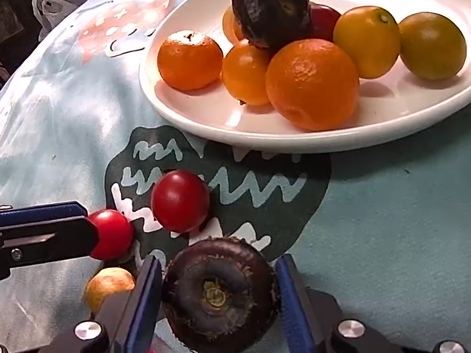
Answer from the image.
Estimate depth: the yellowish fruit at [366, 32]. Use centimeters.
~14.3 centimeters.
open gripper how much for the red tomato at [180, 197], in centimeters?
~3.0 centimeters.
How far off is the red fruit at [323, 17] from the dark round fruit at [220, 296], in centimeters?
~15.5 centimeters.
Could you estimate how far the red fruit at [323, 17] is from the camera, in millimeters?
~174 millimeters.
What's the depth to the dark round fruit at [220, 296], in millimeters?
~111 millimeters.
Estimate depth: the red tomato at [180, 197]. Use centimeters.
~16.5 centimeters.
